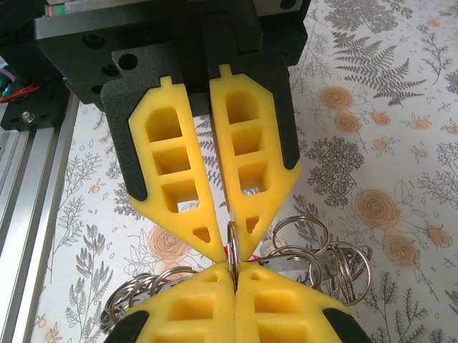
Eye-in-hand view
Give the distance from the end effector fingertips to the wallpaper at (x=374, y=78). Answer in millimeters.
From the fingertips, the distance to the wallpaper at (x=374, y=78) comes to 355 millimeters.
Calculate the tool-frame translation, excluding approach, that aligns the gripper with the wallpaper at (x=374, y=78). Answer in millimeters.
In the gripper frame, pointing the fingers straight at the wallpaper at (x=374, y=78) calls for a shift of 185 millimeters right and 30 millimeters up.
